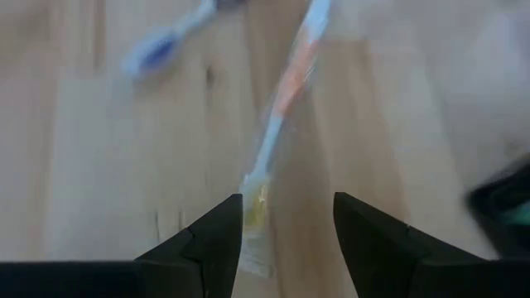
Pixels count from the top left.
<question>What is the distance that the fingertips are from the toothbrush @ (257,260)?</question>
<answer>Distance is 3.8 cm.</answer>
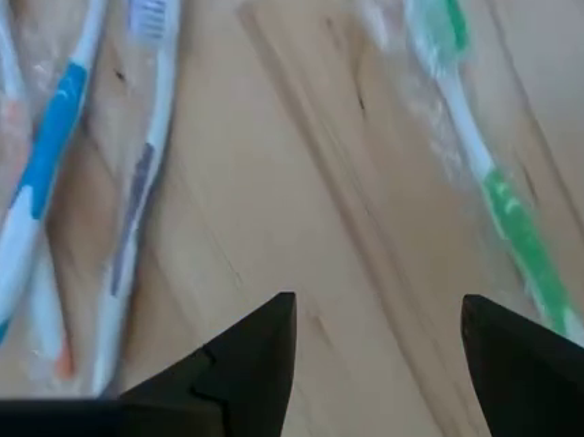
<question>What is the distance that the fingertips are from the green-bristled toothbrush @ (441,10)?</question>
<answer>Distance is 9.8 cm.</answer>
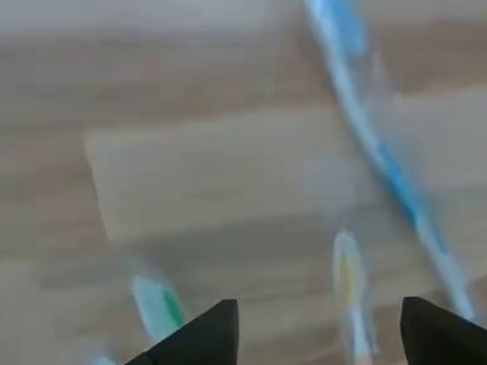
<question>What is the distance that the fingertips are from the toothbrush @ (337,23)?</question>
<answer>Distance is 10.8 cm.</answer>
